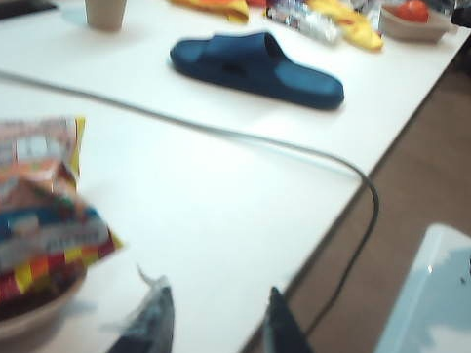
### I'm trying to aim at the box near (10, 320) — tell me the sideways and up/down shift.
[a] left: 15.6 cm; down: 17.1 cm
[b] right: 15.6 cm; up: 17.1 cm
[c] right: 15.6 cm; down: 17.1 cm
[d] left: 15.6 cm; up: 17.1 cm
[a] left: 15.6 cm; down: 17.1 cm

